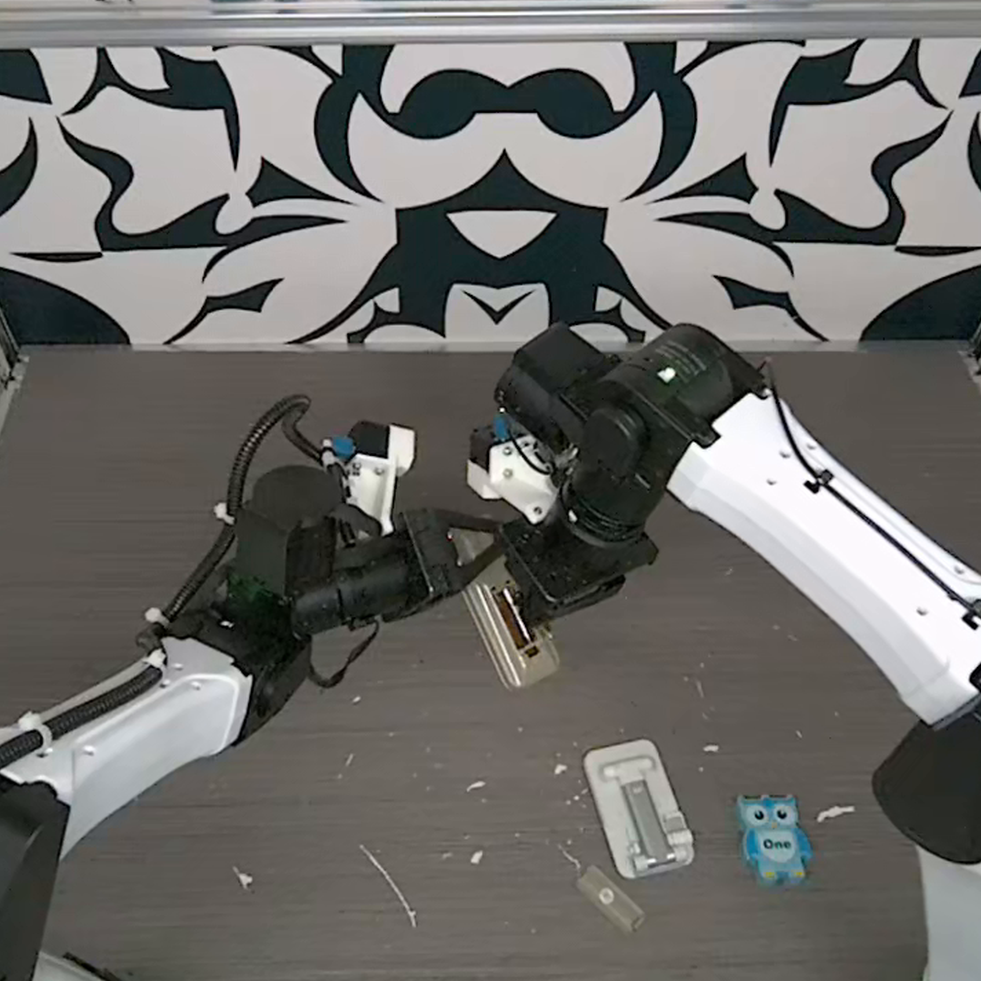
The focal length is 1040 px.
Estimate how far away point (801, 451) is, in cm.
53.9
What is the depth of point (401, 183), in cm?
110.6
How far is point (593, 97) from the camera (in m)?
1.032
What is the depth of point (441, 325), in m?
1.258
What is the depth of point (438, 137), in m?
1.077
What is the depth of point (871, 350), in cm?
125.3
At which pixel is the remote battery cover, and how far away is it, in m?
(597, 885), 0.844 m
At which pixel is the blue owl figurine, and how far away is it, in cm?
(775, 842), 85.1 cm
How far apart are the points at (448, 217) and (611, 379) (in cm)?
63.7
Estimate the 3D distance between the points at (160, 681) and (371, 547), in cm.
20.3
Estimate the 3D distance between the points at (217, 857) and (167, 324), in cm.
64.4
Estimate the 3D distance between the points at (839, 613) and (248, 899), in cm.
55.3
